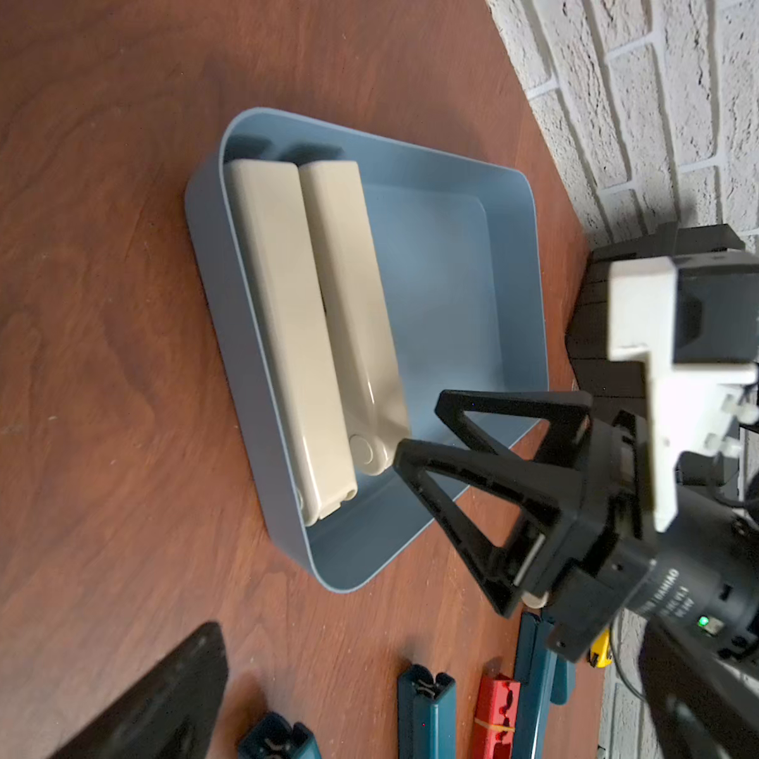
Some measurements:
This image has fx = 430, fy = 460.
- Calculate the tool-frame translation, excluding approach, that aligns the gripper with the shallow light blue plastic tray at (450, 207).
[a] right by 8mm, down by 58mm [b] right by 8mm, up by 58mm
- [b] right by 8mm, up by 58mm
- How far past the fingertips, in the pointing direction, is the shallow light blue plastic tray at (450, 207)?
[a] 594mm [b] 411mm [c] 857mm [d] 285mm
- [d] 285mm
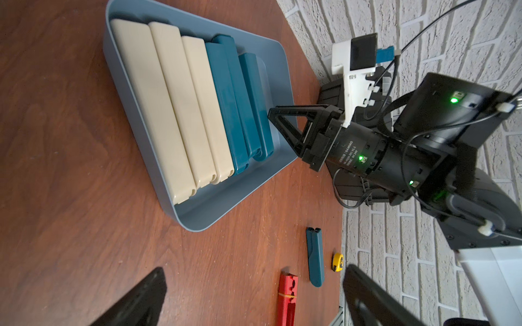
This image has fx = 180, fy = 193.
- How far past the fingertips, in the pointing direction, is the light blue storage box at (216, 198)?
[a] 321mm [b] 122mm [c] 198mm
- [b] 122mm
